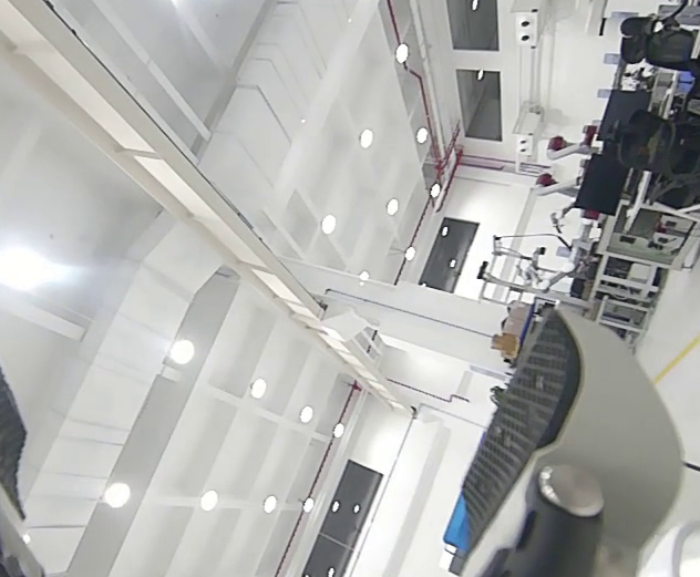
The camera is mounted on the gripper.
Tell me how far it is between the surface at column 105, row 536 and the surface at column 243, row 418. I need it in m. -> 1.82 meters
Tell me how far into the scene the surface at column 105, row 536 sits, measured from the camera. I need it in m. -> 3.90 meters
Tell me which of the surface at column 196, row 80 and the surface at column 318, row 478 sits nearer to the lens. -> the surface at column 196, row 80
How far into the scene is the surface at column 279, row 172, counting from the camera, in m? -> 4.61 meters
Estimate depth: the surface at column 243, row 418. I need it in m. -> 5.33 meters
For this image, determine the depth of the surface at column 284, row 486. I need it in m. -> 6.34 meters
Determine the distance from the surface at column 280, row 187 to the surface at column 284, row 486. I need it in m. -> 3.65 meters
